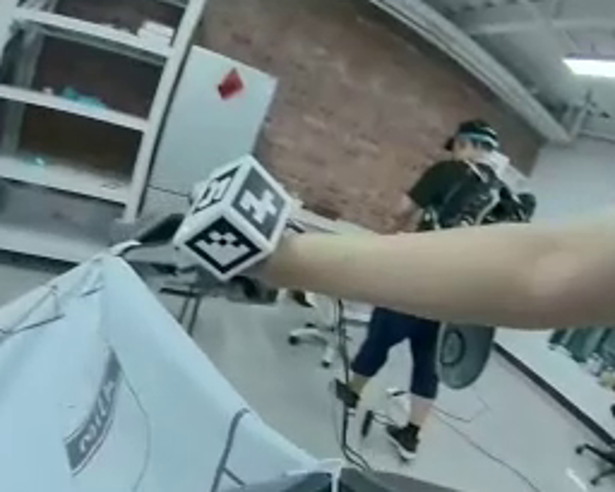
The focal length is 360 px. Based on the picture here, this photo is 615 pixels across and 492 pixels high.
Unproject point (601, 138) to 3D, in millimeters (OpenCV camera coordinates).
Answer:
(3093, -1264, 3178)

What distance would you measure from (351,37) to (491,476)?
125.84 inches

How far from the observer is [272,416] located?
1561 millimetres

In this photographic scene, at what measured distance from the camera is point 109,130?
2358mm

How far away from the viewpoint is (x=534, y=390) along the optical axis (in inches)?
116.67

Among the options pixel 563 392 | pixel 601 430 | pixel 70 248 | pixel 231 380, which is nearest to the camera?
pixel 231 380

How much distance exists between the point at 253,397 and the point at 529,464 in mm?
1794

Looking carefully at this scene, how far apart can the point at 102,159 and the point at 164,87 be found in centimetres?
89.2

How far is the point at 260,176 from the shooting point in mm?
343

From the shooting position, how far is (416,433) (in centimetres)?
163.2

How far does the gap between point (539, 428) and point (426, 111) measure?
2.887 m

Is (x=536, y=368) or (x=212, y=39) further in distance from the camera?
(x=536, y=368)

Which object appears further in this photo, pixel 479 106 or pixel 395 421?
pixel 479 106

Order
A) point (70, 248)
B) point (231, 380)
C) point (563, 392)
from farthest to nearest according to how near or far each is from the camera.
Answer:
point (563, 392) > point (70, 248) > point (231, 380)

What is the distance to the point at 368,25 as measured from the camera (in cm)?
271.2

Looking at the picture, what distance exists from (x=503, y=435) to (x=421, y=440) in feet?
2.630

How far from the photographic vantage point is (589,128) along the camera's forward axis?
3235 mm

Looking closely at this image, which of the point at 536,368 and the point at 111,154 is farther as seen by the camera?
the point at 536,368

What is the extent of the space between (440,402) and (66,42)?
3496mm

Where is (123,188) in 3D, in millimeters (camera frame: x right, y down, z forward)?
(-1085, -362, 2048)

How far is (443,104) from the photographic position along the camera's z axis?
3189mm

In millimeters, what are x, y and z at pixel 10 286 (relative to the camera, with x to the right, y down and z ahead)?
(-1642, 173, 1688)

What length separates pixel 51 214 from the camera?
2.357m
